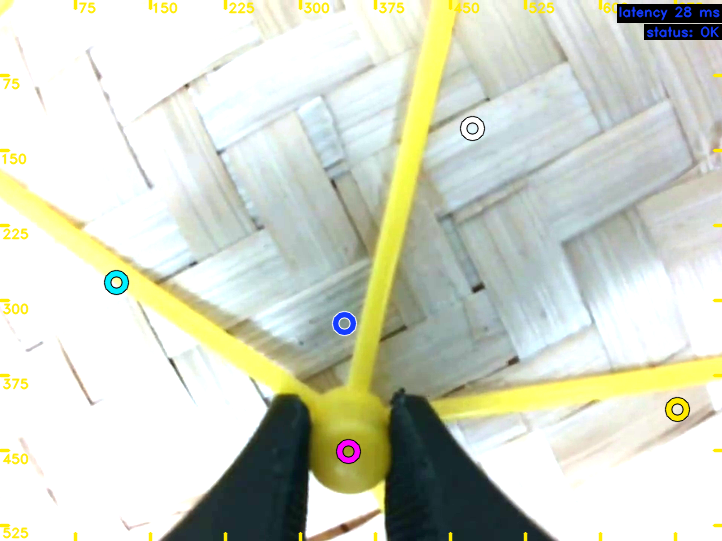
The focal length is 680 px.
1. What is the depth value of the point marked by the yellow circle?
12.8cm
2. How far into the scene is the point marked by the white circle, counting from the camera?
11.9cm
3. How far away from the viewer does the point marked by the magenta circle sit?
10.5cm
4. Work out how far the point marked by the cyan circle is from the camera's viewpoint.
12.0cm
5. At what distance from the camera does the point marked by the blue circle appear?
12.1cm
